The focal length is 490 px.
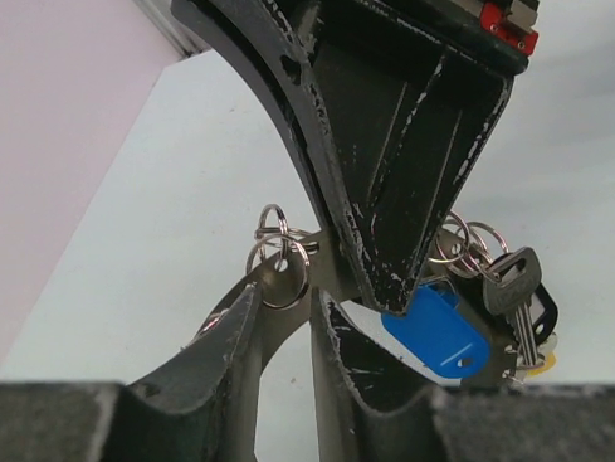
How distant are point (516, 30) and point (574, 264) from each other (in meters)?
0.23

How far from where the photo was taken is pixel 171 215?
602 mm

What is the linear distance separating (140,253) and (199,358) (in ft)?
1.76

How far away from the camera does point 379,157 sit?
0.15 meters

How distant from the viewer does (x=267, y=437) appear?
1.216ft

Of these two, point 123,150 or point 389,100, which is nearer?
point 389,100

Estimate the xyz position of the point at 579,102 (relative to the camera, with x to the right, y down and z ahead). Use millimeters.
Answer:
(215, -102, 396)

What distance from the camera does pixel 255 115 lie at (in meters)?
0.63

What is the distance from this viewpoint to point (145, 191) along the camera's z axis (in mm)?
664

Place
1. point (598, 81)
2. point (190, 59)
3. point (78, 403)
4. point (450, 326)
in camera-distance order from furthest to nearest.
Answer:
point (190, 59), point (598, 81), point (450, 326), point (78, 403)

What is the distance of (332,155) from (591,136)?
0.31 m

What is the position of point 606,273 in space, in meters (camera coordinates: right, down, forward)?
(0.188, 0.027, 0.312)

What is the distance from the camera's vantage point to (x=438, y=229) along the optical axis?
6.41 inches

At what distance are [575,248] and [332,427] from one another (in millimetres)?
307

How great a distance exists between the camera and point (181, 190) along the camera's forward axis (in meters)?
0.62

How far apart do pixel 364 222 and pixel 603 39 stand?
0.38 m

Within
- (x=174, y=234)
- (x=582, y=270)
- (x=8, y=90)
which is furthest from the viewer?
(x=8, y=90)

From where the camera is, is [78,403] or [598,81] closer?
[78,403]

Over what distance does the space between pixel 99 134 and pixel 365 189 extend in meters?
0.70

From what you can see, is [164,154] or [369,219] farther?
[164,154]

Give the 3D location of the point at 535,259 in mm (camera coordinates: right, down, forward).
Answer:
(85, 11, 186)

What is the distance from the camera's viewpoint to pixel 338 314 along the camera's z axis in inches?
4.62

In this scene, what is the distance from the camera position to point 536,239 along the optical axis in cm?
34.7
